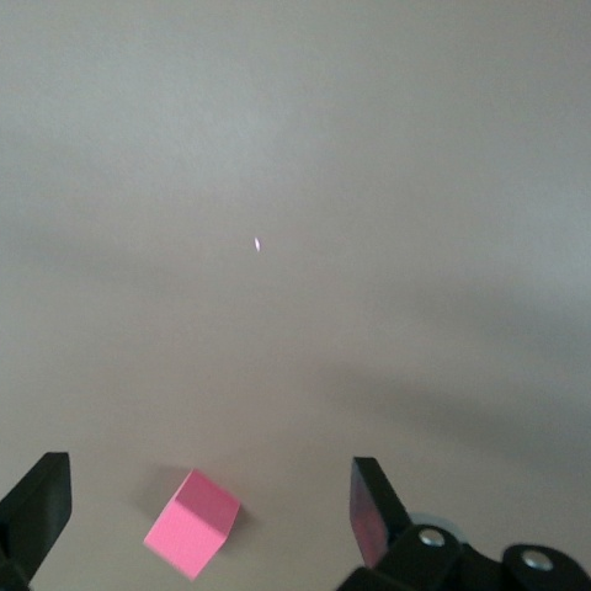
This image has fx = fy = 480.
Operator: Give me the depth of the light pink block at (195, 522). I need it in inches.
Robot: It's 17.4 inches away.
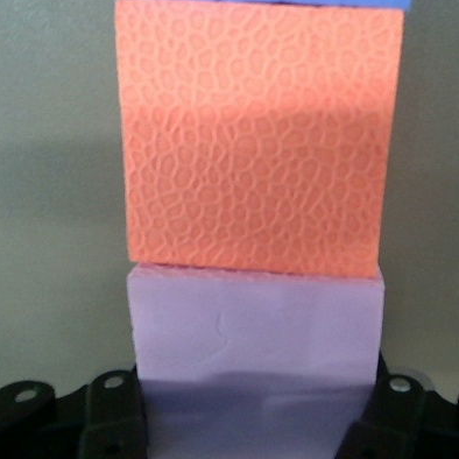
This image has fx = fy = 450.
Operator: Give me the depth of the orange block at (259, 106). I need it in inches.
Robot: It's 3.4 inches away.
